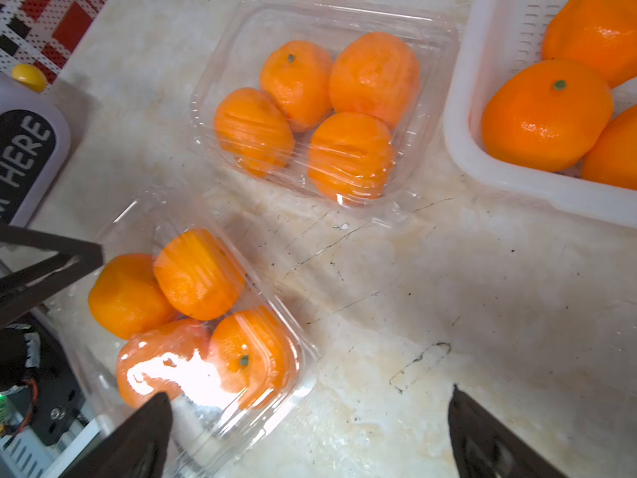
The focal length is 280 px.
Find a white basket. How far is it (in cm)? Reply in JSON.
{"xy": [524, 20], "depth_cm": 27.9}
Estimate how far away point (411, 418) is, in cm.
22.9
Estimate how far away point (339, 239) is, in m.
0.274
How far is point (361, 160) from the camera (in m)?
0.229
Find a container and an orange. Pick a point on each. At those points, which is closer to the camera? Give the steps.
Container: pixel (267, 23), depth: about 35.7 cm
Orange: pixel (546, 117), depth: about 19.8 cm
Comparison: 19.8 < 35.7
Answer: orange
